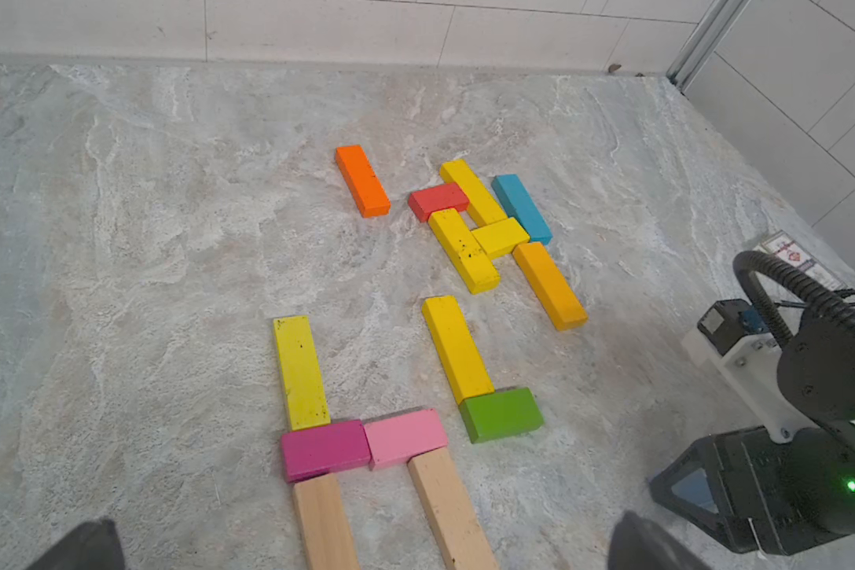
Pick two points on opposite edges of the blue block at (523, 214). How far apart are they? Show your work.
Real size ≈ 8.5 cm
Endpoints: (500, 175), (540, 242)
Size in the image = sqrt((540 - 500)^2 + (242 - 175)^2) = 78 px
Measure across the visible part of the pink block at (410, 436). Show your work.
Real size ≈ 5.7 cm
Endpoints: (369, 447), (443, 428)
Size in the image = sqrt((443 - 369)^2 + (447 - 428)^2) = 76 px
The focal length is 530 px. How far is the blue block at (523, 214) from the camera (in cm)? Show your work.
Distance from the camera = focal length * real size / size in the image = 530 * 8.5 / 78 = 57.8 cm
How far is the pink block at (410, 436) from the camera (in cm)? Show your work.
Distance from the camera = focal length * real size / size in the image = 530 * 5.7 / 76 = 39.8 cm
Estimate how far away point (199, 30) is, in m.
0.615
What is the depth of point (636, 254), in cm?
56.5
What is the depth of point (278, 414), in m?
0.379
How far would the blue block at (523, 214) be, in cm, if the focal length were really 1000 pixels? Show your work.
Distance from the camera = focal length * real size / size in the image = 1000 * 8.5 / 78 = 109.0 cm
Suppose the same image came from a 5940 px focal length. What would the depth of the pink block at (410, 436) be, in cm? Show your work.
Distance from the camera = focal length * real size / size in the image = 5940 * 5.7 / 76 = 445.5 cm
